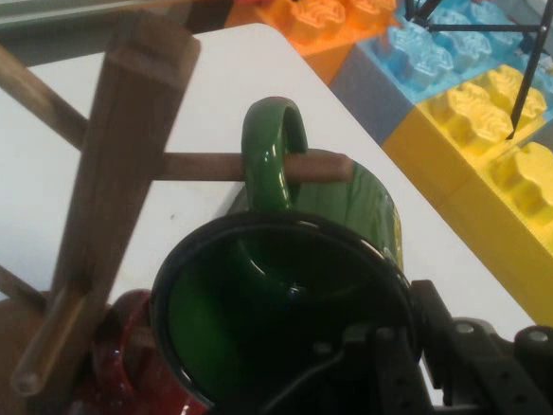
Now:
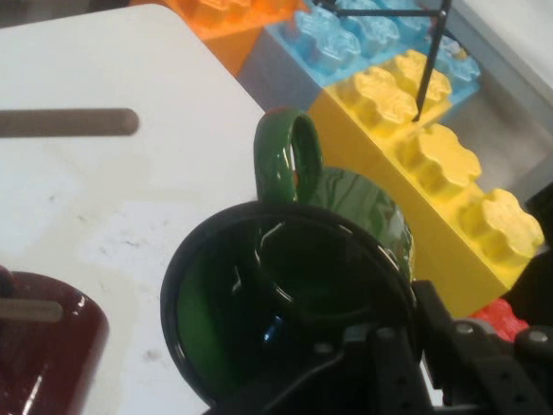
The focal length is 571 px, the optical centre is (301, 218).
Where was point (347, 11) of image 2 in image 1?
[438, 26]
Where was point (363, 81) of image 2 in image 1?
[457, 98]
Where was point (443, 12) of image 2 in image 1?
[544, 28]
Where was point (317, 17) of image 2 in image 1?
[409, 32]
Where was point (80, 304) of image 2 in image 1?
hidden
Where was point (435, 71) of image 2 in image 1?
[530, 88]
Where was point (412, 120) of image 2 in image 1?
[506, 138]
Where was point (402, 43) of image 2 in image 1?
[494, 57]
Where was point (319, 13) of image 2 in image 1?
[411, 29]
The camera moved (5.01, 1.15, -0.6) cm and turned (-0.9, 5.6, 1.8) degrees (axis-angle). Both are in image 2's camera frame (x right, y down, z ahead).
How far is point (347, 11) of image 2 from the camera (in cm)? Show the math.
Same point in image 1: (438, 26)
Lens distortion: small
Without the rotation = (438, 26) rotated by (0.9, -5.6, -1.8) degrees = (375, 16)
Shift in x = 375 - 347 = 28 px
Pixels from centre = 375 - 301 = 74 px
Depth = (focal length * move right - pixels from centre * move ahead) / shift = (571 * 5.01 - 74 * (-0.6)) / 28 = (2860.71 - (-44.4)) / 28 = 2905.11 / 28 = 103.8 cm
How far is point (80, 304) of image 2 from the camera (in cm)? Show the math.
Same point in image 1: hidden, so can't triangulate
Depth ~ 33.3 cm
